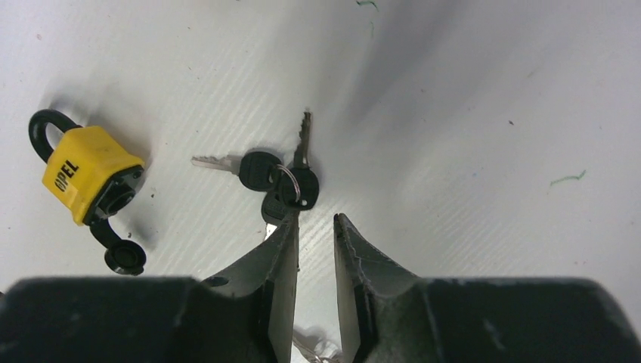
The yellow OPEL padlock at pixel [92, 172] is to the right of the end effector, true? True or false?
False
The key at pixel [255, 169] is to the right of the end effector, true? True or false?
False
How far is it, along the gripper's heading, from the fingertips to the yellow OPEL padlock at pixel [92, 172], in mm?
29 mm
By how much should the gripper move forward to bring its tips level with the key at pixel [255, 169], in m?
0.039 m
